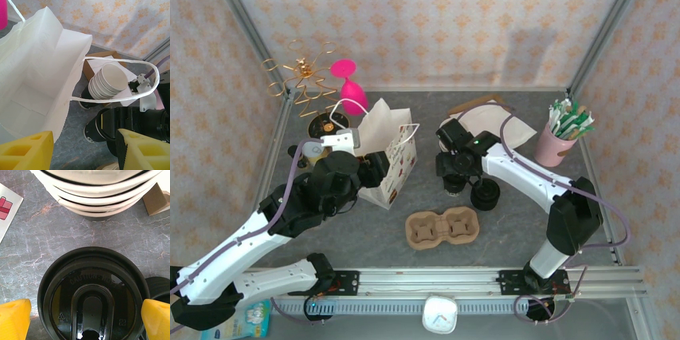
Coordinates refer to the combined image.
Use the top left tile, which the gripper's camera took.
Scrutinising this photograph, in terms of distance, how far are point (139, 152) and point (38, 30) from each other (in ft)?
0.850

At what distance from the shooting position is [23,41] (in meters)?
0.233

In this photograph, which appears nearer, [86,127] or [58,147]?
[58,147]

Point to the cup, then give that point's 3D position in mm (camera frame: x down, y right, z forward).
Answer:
(98, 132), at (126, 36, 365)

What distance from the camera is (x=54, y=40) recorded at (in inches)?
10.19

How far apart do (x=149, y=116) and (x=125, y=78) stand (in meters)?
0.165

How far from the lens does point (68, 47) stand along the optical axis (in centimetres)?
26.6

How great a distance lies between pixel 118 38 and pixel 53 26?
0.594 meters

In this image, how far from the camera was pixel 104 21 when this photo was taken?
0.663 meters

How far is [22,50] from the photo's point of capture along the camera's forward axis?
254 mm

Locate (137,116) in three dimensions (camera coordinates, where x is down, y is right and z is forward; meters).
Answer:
(0.062, 0.101, 0.269)

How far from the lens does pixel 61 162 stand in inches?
14.67

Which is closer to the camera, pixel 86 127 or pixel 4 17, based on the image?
pixel 4 17

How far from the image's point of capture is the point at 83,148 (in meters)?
0.423

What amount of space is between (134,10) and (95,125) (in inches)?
21.86

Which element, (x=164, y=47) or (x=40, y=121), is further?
(x=164, y=47)

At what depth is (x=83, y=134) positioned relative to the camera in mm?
445

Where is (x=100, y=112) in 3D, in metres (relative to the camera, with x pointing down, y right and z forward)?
(0.076, 0.041, 0.383)
